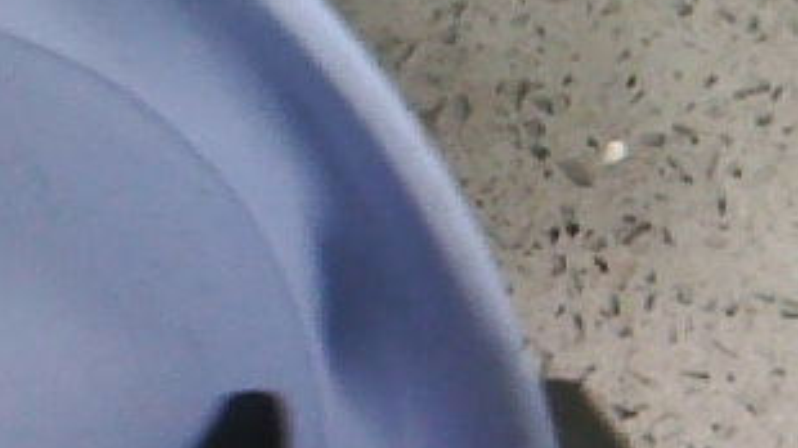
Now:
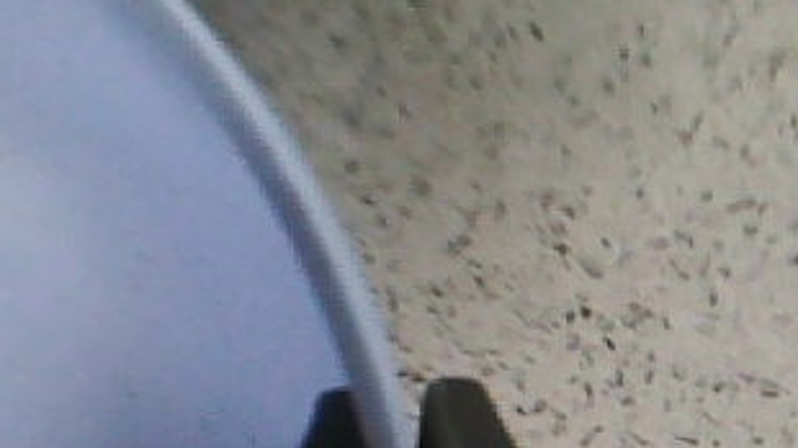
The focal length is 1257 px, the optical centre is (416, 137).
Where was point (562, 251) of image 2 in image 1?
[541, 154]
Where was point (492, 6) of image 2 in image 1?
out of view
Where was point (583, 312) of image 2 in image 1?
[569, 227]
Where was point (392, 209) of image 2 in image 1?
hidden
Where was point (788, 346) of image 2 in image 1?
out of view
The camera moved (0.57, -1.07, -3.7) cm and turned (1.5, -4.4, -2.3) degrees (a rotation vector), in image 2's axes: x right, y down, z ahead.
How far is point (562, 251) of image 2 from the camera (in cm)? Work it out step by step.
In image 1: (541, 154)
Lens distortion: small
Corrected for the turn = (541, 154) rotated by (-1.5, 4.4, 2.3) degrees = (638, 194)
Disparity in x = 638 - 562 = 76 px
Pixels from centre = 638 - 416 = 222 px
Depth = (focal length * move right - pixels from centre * move ahead) / disparity = (1257 * 0.57 - 222 * (-3.7)) / 76 = (716.49 - (-821.4)) / 76 = 1537.89 / 76 = 20.2 cm
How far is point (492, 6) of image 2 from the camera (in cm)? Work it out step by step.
In image 1: out of view, so can't triangulate
Estimated depth ~ 20.1 cm
